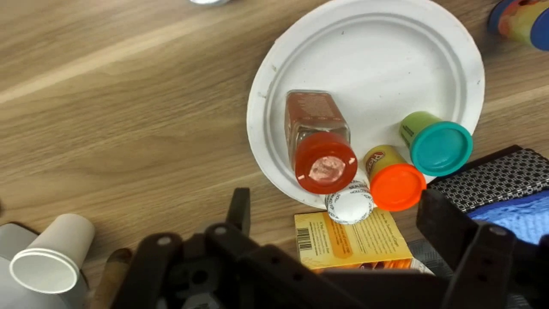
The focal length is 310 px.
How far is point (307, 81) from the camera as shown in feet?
0.955

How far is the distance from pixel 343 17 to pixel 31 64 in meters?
0.270

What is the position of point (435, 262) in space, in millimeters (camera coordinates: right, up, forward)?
(201, -133, 395)

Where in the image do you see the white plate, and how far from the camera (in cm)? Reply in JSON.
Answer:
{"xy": [377, 64], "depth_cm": 28.6}

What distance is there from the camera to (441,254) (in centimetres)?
13.6

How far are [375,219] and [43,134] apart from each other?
35.6 centimetres

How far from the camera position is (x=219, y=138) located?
0.321 meters

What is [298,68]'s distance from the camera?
283mm

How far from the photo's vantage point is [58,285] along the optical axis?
13.00 inches

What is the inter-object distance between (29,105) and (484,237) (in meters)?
0.363

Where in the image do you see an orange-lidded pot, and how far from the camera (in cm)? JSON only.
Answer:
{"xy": [398, 187], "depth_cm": 29.5}

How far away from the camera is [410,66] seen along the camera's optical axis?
0.288m

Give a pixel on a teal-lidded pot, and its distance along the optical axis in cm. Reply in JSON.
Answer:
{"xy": [441, 148], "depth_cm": 27.8}

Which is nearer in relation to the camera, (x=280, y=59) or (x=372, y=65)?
(x=280, y=59)

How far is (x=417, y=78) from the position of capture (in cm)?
29.5

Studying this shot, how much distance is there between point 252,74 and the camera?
0.288 meters

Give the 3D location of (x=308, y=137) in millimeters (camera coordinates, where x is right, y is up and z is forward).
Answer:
(22, 13, 218)

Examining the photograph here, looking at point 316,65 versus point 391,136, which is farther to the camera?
point 391,136

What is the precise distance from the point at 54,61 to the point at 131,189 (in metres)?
0.144

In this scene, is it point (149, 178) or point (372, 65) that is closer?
point (372, 65)
